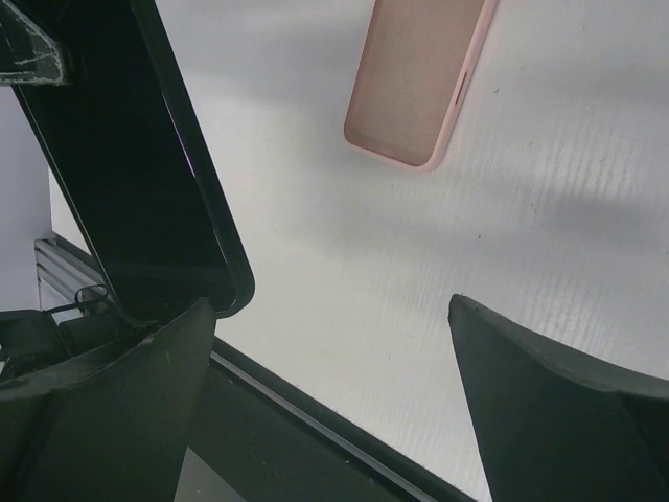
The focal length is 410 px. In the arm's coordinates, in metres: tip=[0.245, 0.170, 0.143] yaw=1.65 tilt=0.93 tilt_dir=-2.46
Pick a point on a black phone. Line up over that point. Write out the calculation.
Black phone: pixel (119, 135)
Where the gripper would land: (463, 256)
Gap right in the picture ≈ -0.080 m
Gap up in the picture ≈ 0.064 m
Picture right, in the arm's axes = (cos(yaw), sin(yaw)) = (cos(1.65), sin(1.65)) = (-0.079, 0.997)
Picture up, in the arm's axes = (-sin(yaw), cos(yaw)) = (-0.997, -0.079)
Move = gap right × picture right + gap up × picture up = -0.080 × (-0.079, 0.997) + 0.064 × (-0.997, -0.079) = (-0.057, -0.085) m
Goal = tip + move = (0.245, 0.170) + (-0.057, -0.085) = (0.188, 0.085) m
Distance to move = √((-0.057)² + (-0.085)²) = 0.102 m
Lined up already (within 0.02 m)? 0.102 ≥ 0.02, so no
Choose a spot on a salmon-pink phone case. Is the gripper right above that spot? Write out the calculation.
Salmon-pink phone case: pixel (423, 44)
Where the gripper would land: (463, 256)
Gap right in the picture ≈ -0.029 m
Gap up in the picture ≈ 0.129 m
Picture right, in the arm's axes = (cos(yaw), sin(yaw)) = (cos(1.65), sin(1.65)) = (-0.079, 0.997)
Picture up, in the arm's axes = (-sin(yaw), cos(yaw)) = (-0.997, -0.079)
Move = gap right × picture right + gap up × picture up = -0.029 × (-0.079, 0.997) + 0.129 × (-0.997, -0.079) = (-0.126, -0.039) m
Goal = tip + move = (0.245, 0.170) + (-0.126, -0.039) = (0.119, 0.131) m
Distance to move = √((-0.126)² + (-0.039)²) = 0.132 m
Lined up (within 0.02 m)? 0.132 ≥ 0.02, so no
